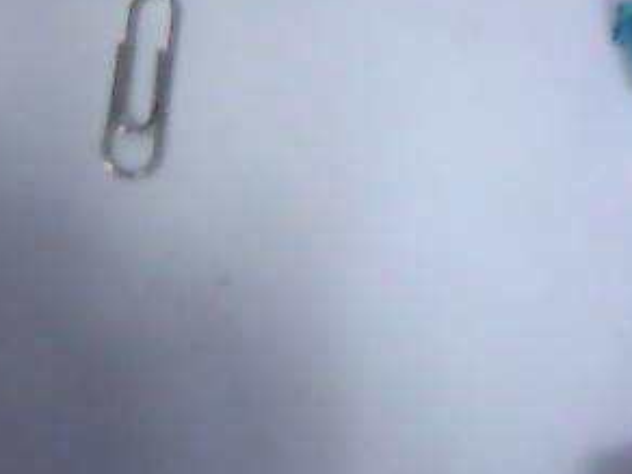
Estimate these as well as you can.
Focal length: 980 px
**Question:** the camera and point 349,16 more than 3.9in apart? Return JSON.
**Answer:** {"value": true}

**Question:** the camera and the paper clip located at 139,81 more than 8in apart? Return JSON.
**Answer:** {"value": false}

**Question:** the camera and point 299,53 more than 3.3in apart? Return JSON.
**Answer:** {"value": true}

